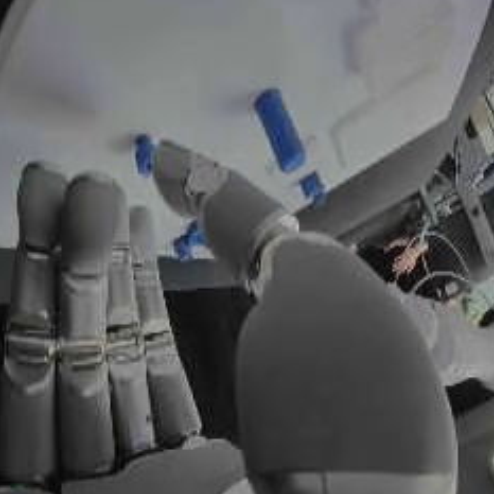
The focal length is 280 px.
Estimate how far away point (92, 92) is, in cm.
10.8
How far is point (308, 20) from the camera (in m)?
0.114
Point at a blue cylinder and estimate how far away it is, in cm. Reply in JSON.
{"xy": [272, 111], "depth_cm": 14.3}
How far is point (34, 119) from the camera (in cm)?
10.6
